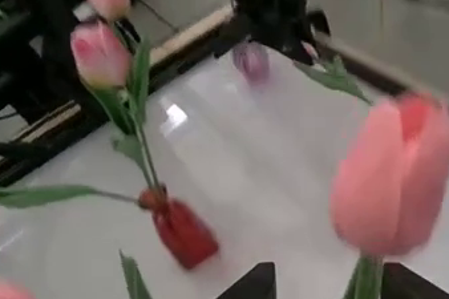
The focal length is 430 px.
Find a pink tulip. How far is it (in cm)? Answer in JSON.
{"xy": [393, 173], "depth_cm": 10.7}
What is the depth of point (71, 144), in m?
0.830
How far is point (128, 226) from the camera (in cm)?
63.3
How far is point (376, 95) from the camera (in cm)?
64.5
